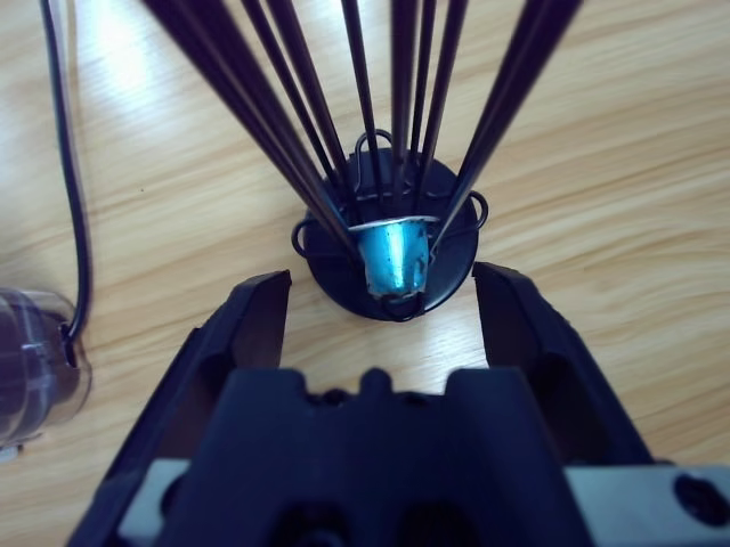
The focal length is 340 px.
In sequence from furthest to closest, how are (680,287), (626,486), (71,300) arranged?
(71,300) > (680,287) > (626,486)

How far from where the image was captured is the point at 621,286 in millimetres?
210

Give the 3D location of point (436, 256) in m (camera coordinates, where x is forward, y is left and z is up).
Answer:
(0.209, -0.038, 0.020)

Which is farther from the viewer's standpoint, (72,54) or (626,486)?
(72,54)

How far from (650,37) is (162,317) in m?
0.381

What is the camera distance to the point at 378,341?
215 millimetres

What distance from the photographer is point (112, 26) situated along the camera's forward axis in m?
0.245

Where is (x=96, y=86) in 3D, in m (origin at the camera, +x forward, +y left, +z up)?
(0.241, 0.203, 0.149)

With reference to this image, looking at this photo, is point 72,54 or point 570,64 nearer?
point 570,64

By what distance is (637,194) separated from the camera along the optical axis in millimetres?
214

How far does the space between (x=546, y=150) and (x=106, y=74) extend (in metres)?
0.316

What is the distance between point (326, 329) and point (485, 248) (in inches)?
4.49

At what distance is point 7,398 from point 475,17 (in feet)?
1.197

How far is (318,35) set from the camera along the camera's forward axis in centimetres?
23.5

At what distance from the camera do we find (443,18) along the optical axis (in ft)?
0.758

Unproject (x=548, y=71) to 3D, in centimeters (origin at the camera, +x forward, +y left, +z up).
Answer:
(22.4, -11.6, 14.6)

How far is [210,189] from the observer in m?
0.230

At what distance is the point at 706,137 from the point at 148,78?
38.4 cm

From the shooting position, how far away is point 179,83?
23.7 centimetres

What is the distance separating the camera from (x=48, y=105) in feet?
0.793

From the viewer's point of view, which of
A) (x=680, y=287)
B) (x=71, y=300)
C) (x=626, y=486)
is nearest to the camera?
(x=626, y=486)

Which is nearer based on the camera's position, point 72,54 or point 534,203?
point 534,203

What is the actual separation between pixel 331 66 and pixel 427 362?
21.0 centimetres
